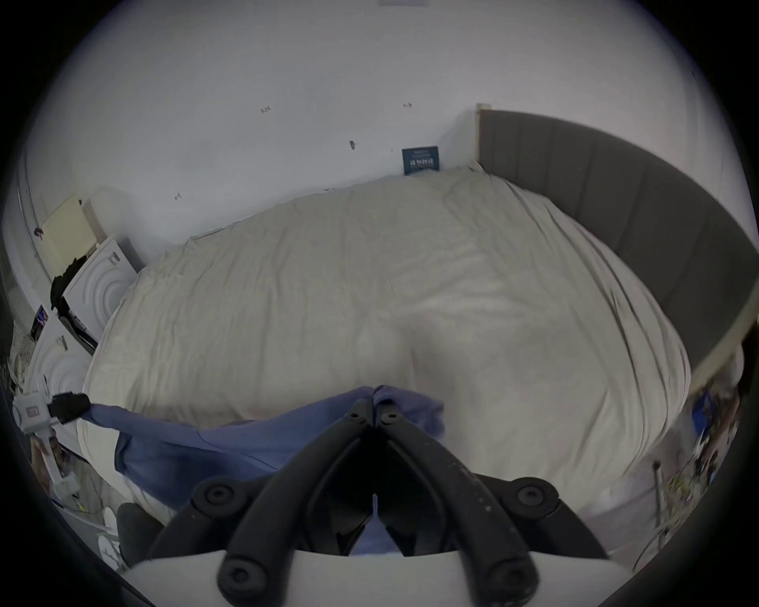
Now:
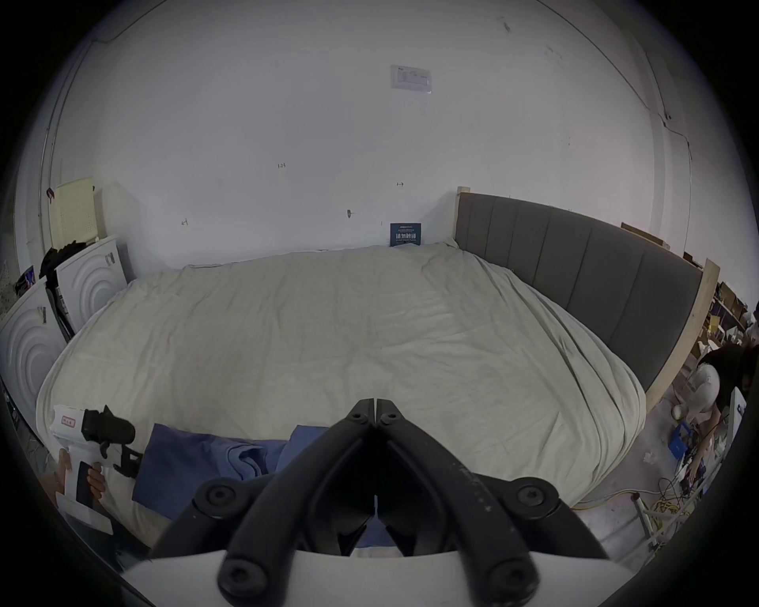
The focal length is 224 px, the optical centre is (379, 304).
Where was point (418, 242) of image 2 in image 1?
[436, 168]
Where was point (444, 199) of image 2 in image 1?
[461, 118]
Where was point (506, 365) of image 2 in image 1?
[551, 326]
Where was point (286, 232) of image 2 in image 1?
[285, 178]
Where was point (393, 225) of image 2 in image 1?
[405, 151]
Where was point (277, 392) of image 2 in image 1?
[279, 377]
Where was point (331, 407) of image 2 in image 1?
[337, 389]
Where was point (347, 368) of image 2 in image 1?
[357, 339]
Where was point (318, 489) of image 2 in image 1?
on the gripper
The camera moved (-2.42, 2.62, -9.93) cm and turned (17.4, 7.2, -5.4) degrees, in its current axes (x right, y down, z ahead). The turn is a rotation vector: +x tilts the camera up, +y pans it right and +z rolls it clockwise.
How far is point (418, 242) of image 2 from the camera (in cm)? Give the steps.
Match in image 1: (436, 168)
Lens distortion: too large to triangulate
Depth ≈ 124.6 cm
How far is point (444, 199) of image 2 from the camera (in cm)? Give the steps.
Match in image 1: (461, 118)
Lens distortion: too large to triangulate
Depth ≈ 114.9 cm
